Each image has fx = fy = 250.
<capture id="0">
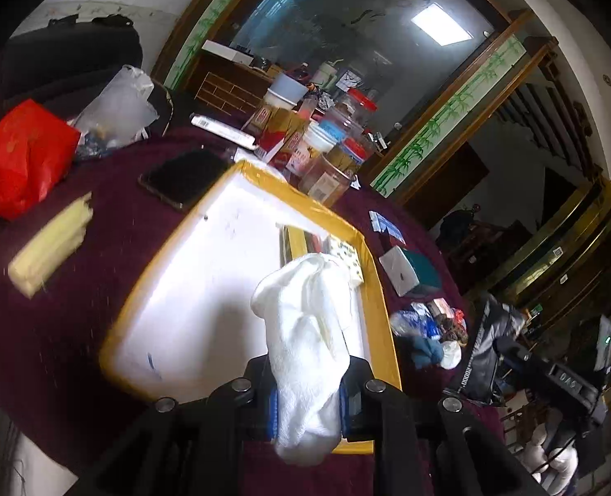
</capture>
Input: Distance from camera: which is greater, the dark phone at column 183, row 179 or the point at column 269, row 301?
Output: Of the dark phone at column 183, row 179 and the point at column 269, row 301, the one farther from the camera is the dark phone at column 183, row 179.
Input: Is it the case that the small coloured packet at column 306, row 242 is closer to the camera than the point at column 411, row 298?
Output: yes
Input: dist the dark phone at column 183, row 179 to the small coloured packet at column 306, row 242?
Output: The actual distance between the dark phone at column 183, row 179 and the small coloured packet at column 306, row 242 is close to 179 millimetres.
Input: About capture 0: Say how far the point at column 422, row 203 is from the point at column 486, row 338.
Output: In the real scene, the point at column 422, row 203 and the point at column 486, row 338 are separated by 4996 millimetres, point to point.
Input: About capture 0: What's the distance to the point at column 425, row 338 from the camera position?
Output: The depth of the point at column 425, row 338 is 320 millimetres.
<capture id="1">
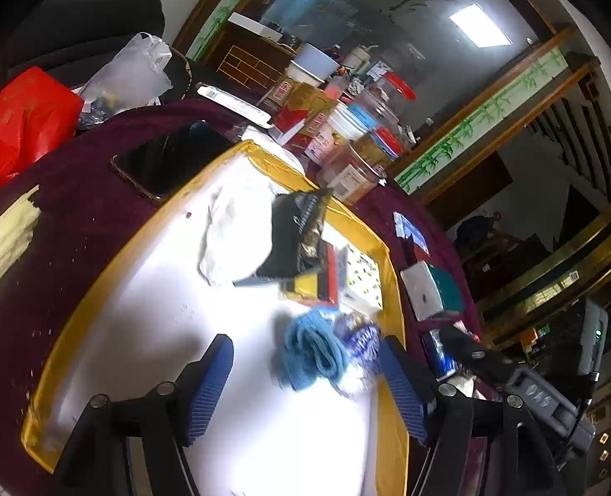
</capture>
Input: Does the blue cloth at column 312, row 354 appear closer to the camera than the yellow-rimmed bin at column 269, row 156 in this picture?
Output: yes
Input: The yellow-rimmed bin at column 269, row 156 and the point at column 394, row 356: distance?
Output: The distance from the yellow-rimmed bin at column 269, row 156 to the point at column 394, row 356 is 246 millimetres.
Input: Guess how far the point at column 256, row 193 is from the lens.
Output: The camera sees the point at column 256, row 193 at a depth of 219 millimetres.
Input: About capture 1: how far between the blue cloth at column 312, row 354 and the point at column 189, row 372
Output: From the blue cloth at column 312, row 354 to the point at column 189, row 372 it is 106 millimetres.
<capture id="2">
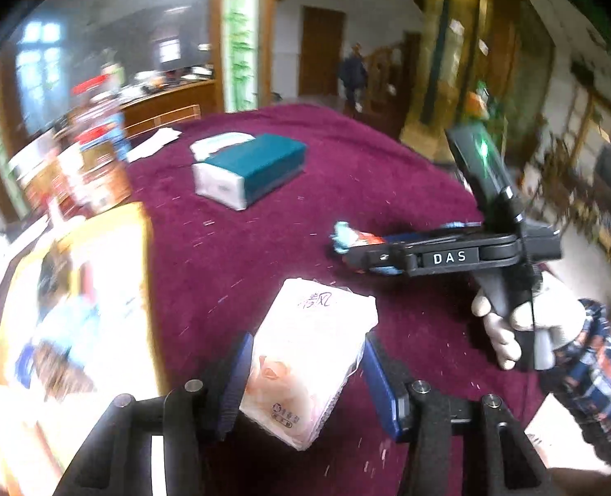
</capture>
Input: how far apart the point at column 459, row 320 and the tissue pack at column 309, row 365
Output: The distance of the point at column 459, row 320 from the tissue pack at column 309, row 365 is about 186 millimetres.
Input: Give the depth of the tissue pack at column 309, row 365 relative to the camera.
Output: The estimated depth of the tissue pack at column 309, row 365 from the camera is 106 millimetres.
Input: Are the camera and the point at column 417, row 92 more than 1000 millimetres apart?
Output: yes
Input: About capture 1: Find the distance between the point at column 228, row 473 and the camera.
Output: The photo places the point at column 228, row 473 at a depth of 102 millimetres.
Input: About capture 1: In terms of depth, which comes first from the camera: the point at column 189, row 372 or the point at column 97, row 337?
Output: Between the point at column 189, row 372 and the point at column 97, row 337, the one that comes first in depth is the point at column 189, row 372.
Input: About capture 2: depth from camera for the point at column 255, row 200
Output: The scene depth at the point at column 255, row 200 is 329 millimetres.
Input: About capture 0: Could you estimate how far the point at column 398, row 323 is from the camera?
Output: Relative to the camera, the point at column 398, row 323 sits at a depth of 325 millimetres.
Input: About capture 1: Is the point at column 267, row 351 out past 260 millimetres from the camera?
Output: no
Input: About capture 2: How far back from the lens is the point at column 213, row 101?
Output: The point at column 213, row 101 sits 1053 millimetres from the camera.
